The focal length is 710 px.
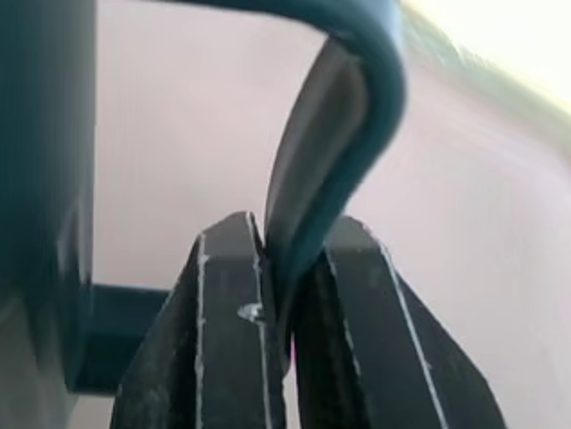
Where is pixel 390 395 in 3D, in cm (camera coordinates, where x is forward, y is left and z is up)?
(6.4, -0.9, -1.6)

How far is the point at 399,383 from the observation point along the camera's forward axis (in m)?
0.07

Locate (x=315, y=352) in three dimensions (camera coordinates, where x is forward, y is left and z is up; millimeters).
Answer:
(73, -3, -14)

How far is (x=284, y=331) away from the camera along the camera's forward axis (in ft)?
0.26

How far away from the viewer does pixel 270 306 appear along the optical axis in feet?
0.23

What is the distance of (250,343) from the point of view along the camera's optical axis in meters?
0.07

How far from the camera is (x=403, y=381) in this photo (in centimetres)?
6.5

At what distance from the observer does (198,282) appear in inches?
2.82

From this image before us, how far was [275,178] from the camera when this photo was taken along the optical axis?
0.08 meters

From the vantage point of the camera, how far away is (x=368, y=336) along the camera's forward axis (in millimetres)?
68

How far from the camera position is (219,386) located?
0.06 m

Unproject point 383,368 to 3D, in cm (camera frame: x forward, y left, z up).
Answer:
(6.6, -0.9, -1.4)
